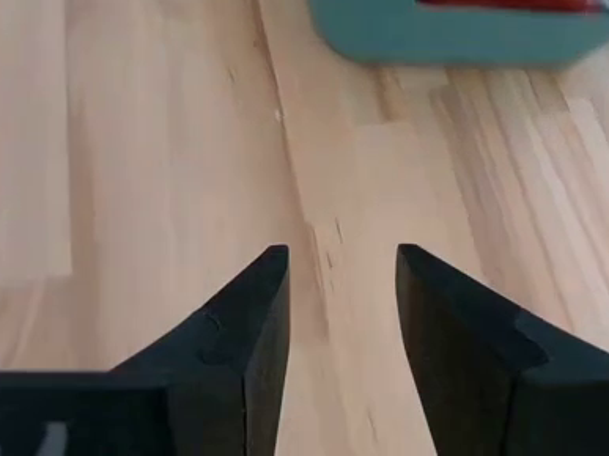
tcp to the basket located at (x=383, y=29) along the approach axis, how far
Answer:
25.2 centimeters.
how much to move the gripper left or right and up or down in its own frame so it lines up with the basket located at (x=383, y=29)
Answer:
Right: 4.3 centimeters, then up: 2.9 centimeters.
